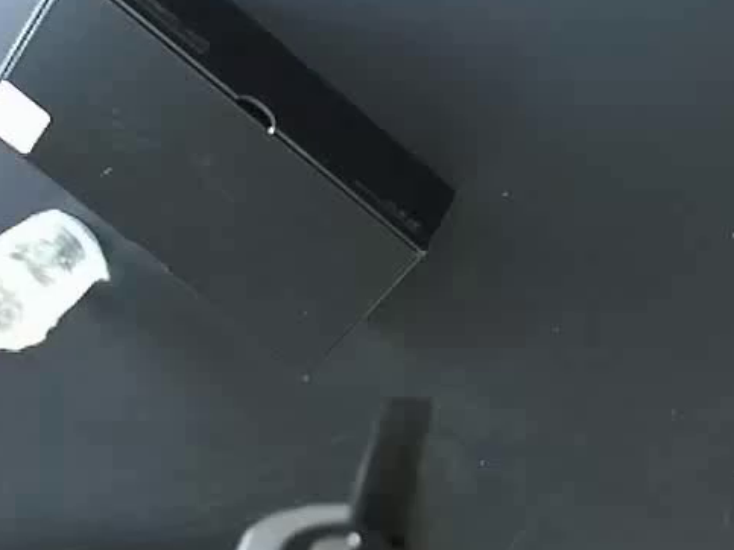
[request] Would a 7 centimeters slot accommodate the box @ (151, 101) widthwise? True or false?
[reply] False.
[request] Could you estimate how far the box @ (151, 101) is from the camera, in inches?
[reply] Approximately 19.9 inches.
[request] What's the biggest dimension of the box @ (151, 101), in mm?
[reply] Approximately 199 millimeters.
